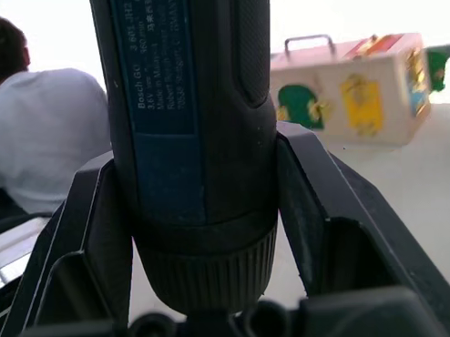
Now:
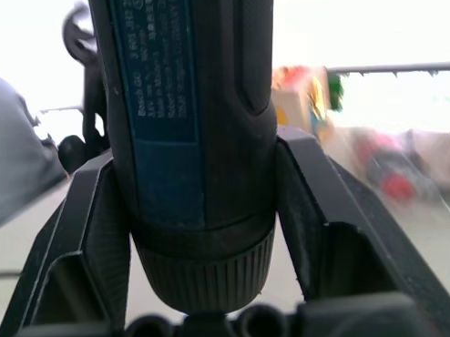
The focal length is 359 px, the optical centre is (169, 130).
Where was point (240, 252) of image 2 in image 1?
on the gripper
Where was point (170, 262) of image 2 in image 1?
on the gripper
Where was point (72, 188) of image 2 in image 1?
on the gripper
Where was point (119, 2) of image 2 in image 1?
on the gripper
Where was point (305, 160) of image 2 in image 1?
on the gripper
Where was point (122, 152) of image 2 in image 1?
on the gripper
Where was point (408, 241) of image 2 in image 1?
on the gripper
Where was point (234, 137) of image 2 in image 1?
on the gripper
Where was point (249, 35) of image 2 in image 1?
on the gripper
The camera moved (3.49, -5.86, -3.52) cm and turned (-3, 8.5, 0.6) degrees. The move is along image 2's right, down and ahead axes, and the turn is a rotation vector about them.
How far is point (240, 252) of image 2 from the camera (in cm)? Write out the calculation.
In image 1: it moves with the camera, so can't triangulate
Depth by eye ≈ 8.0 cm
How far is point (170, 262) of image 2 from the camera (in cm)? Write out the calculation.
In image 1: it moves with the camera, so can't triangulate
Depth by eye ≈ 8.2 cm
